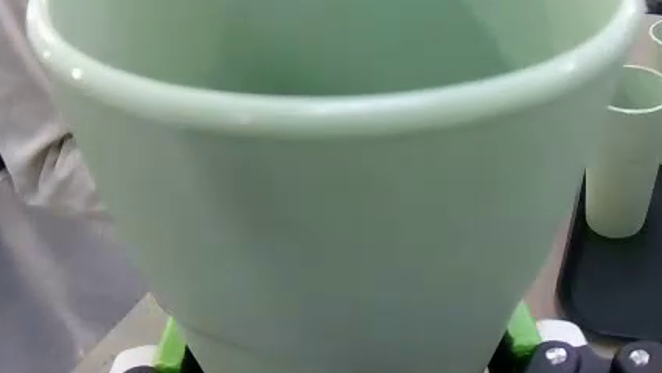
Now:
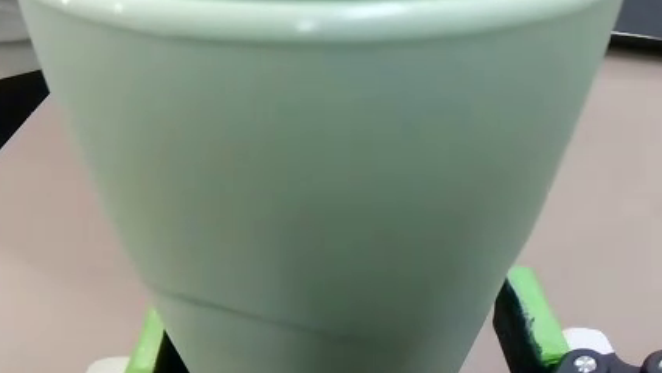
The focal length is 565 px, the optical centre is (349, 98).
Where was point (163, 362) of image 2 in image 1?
on the gripper
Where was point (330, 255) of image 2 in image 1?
out of view
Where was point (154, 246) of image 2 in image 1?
on the gripper
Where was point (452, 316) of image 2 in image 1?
on the gripper
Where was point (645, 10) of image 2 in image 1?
out of view
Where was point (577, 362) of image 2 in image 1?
on the gripper
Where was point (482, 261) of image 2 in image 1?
on the gripper
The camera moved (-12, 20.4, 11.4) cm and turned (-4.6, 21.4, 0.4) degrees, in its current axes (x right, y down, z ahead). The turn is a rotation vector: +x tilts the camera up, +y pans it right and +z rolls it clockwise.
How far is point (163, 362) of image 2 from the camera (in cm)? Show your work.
In image 1: it moves with the camera, so can't triangulate
Depth ≈ 10.6 cm
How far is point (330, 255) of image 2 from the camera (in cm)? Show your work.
In image 1: out of view, so can't triangulate
Depth ≈ 6.3 cm
